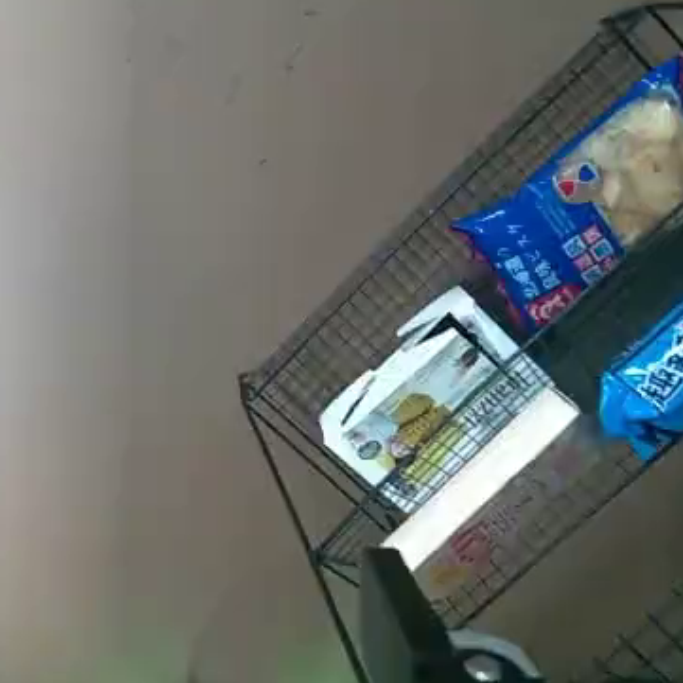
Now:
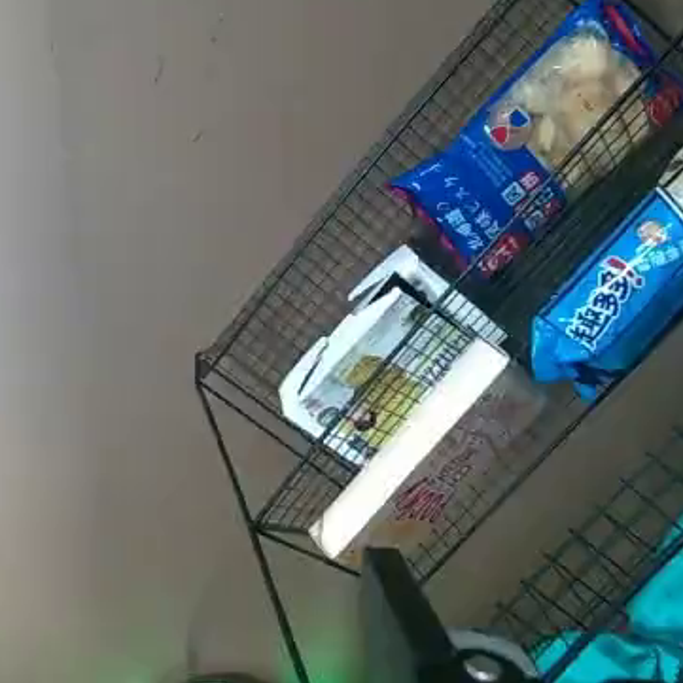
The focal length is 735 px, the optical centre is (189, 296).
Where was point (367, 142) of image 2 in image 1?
[432, 182]
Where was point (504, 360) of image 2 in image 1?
[574, 412]
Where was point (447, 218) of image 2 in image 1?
[506, 264]
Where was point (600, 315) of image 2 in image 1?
[673, 376]
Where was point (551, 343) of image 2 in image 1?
[620, 399]
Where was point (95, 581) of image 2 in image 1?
[111, 594]
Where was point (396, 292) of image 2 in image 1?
[451, 333]
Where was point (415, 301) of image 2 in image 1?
[468, 344]
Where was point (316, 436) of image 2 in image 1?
[355, 468]
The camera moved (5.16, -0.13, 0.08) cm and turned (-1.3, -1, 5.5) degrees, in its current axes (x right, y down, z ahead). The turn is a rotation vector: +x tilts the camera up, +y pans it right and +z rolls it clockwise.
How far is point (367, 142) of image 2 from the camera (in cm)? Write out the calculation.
In image 1: (432, 182)
Lens distortion: small
Corrected for the turn = (432, 182) rotated by (1.3, 1, -5.5) degrees = (434, 141)
Shift in x = 434 - 367 = 67 px
Pixels from centre = 434 - 189 = 245 px
Depth = (focal length * move right - pixels from centre * move ahead) / shift = (735 * 5.16 - 245 * 0.08) / 67 = (3792.6 - 19.6) / 67 = 3773 / 67 = 56.3 cm
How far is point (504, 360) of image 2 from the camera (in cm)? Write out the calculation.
In image 1: (574, 412)
Lens distortion: small
Corrected for the turn = (574, 412) rotated by (1.3, 1, -5.5) degrees = (598, 358)
Shift in x = 598 - 504 = 94 px
Pixels from centre = 598 - 189 = 409 px
Depth = (focal length * move right - pixels from centre * move ahead) / shift = (735 * 5.16 - 409 * 0.08) / 94 = (3792.6 - 32.72) / 94 = 3759.88 / 94 = 40.0 cm
